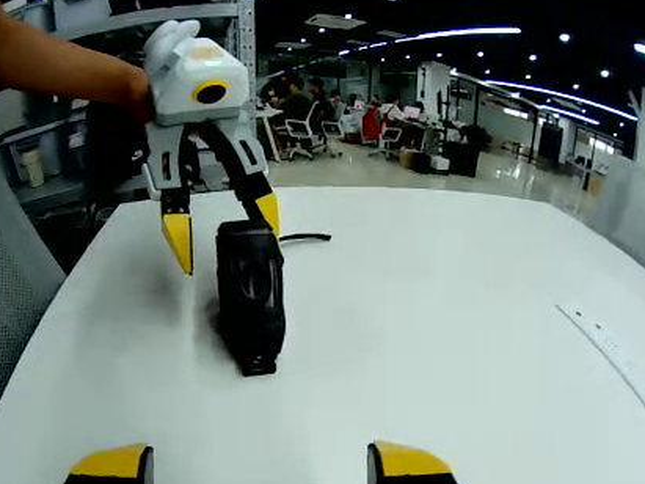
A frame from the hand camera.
camera to the tape measure at 250,285 longer than camera to the spot at 317,451?
Answer:
Yep
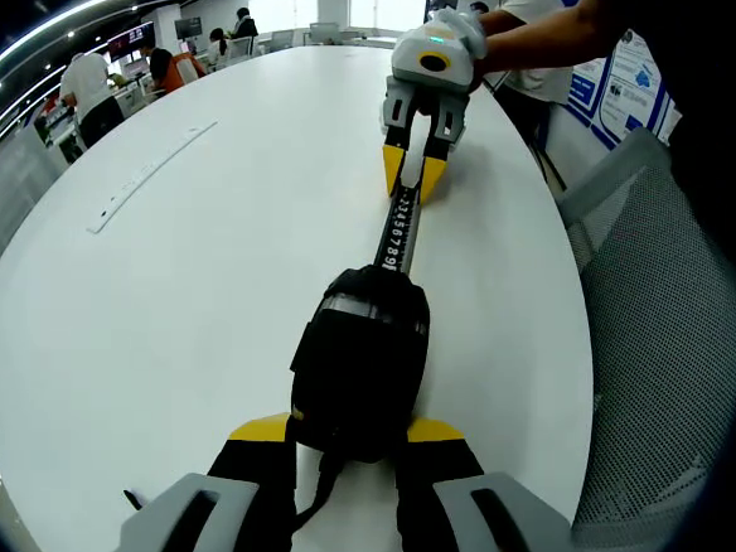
camera to the spot at 324,64 longer than camera to the spot at 416,141?
Answer:
Yep
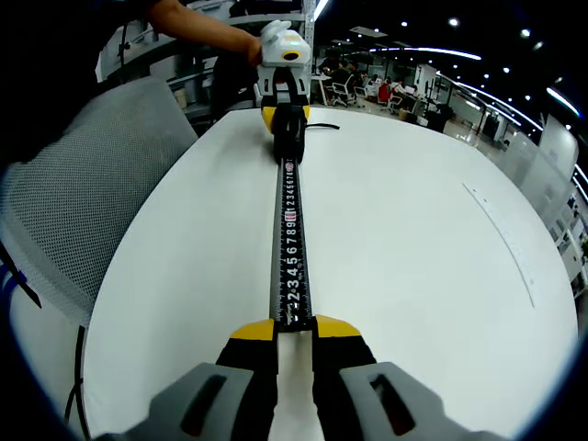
camera to the spot at 352,82 longer than camera to the spot at 424,157?
Answer:
Yep
